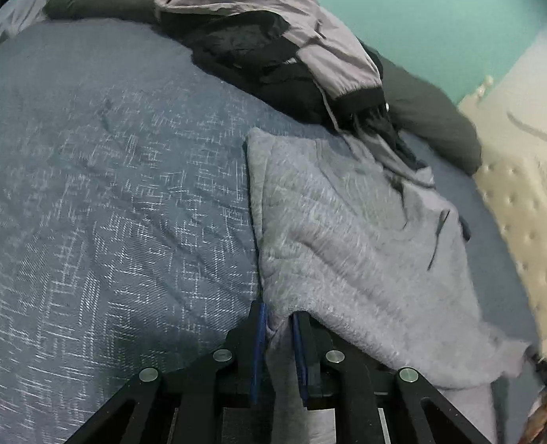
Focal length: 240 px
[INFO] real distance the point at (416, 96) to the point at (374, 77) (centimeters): 52.8
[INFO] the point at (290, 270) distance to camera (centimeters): 14.7
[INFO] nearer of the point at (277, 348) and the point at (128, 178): point at (277, 348)
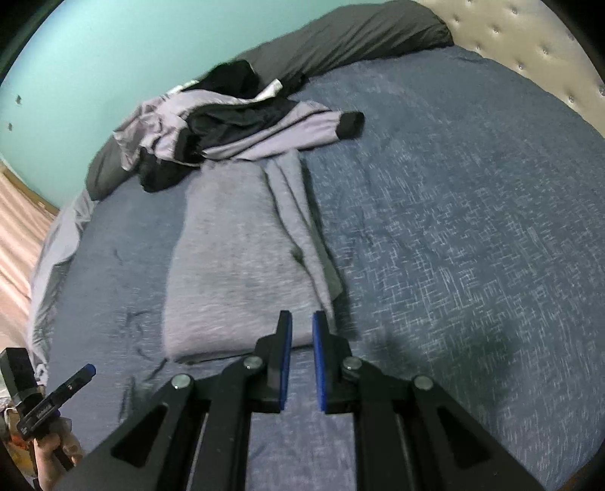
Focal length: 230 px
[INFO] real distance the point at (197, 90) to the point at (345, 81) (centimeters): 45.5
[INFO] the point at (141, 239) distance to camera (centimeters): 47.0
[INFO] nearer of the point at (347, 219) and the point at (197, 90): point at (347, 219)
